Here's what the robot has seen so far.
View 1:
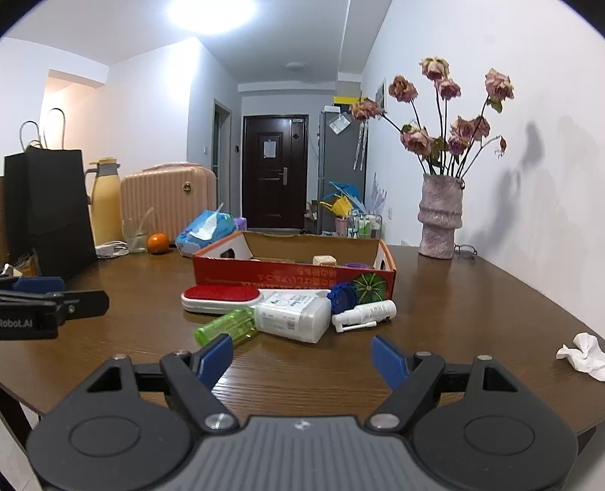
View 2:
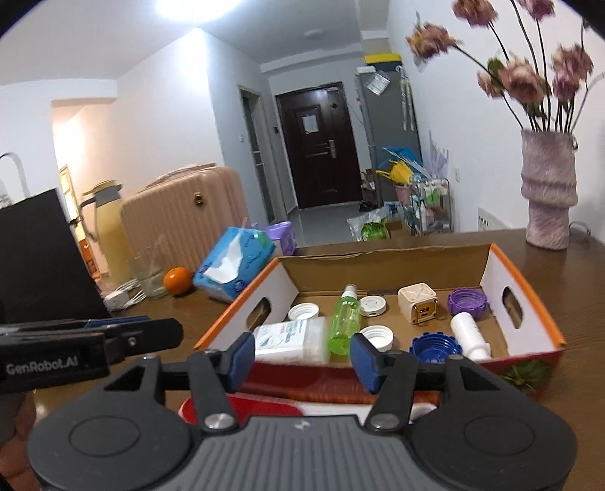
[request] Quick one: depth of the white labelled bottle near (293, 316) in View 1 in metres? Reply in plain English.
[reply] Estimated at 0.332m.
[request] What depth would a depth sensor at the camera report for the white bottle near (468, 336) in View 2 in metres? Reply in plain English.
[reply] Around 0.246m.
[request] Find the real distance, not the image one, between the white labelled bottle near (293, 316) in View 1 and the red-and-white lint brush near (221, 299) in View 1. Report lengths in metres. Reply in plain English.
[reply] Estimated: 0.125m.
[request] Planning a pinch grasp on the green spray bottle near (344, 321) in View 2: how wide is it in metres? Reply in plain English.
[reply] Looks like 0.031m.
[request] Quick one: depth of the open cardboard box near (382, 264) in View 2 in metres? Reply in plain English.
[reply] It's 0.393m away.
